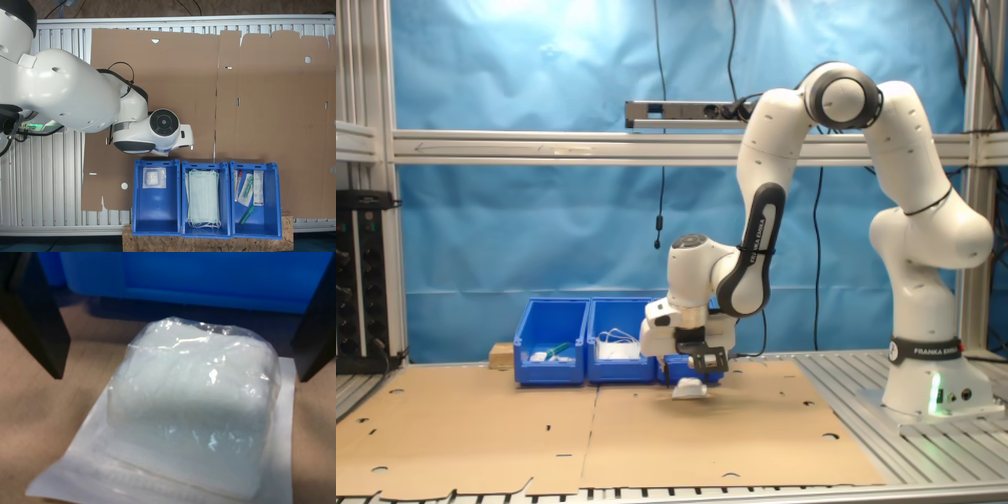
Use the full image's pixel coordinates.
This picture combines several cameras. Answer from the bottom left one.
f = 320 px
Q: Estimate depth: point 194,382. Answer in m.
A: 0.095 m.
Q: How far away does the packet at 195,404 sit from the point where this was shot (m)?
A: 0.091 m.
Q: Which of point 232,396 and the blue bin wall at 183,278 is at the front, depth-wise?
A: Point 232,396.
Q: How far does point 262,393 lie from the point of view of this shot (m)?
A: 0.096 m.
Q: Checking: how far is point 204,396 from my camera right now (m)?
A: 0.093 m.
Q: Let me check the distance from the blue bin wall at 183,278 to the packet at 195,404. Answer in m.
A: 0.073 m.
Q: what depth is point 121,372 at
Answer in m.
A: 0.100 m.
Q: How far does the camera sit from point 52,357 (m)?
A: 0.104 m.
